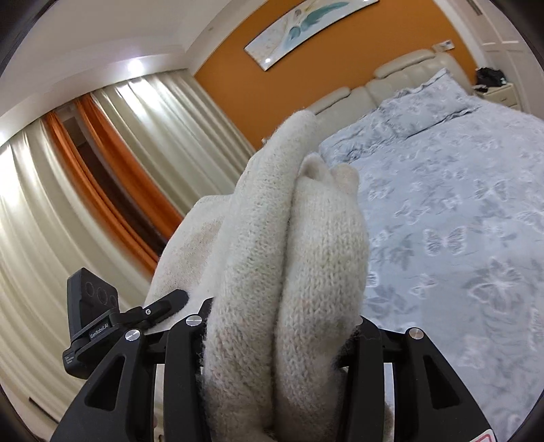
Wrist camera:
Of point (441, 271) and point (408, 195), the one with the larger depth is point (408, 195).
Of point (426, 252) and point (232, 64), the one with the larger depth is point (232, 64).
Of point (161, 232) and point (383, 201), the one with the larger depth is point (161, 232).
